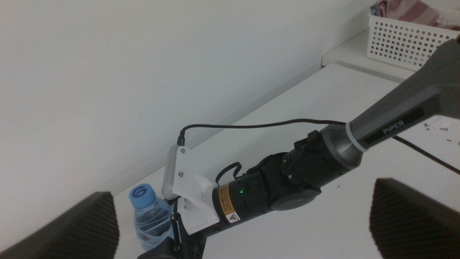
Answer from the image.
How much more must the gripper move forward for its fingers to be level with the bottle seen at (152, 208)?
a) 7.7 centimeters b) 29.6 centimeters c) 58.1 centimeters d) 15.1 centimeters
b
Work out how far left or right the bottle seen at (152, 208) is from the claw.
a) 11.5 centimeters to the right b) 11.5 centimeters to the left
b
